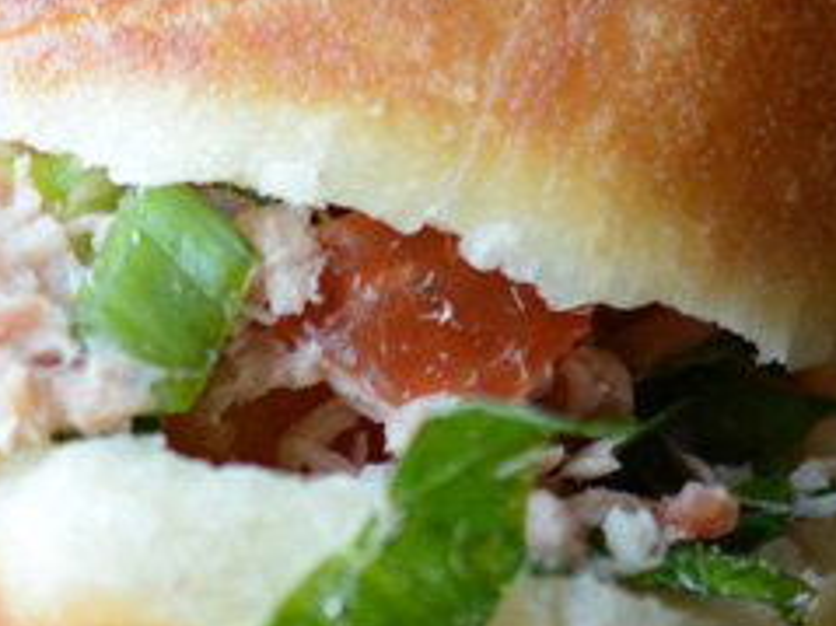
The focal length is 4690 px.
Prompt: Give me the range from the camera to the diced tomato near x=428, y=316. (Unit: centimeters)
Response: 28.4

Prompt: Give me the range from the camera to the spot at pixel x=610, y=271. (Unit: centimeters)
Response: 28.1

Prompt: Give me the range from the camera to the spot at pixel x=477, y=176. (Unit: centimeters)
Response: 27.9

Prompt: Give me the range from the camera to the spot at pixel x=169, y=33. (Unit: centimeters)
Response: 28.0

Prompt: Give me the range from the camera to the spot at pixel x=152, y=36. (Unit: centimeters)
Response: 28.1

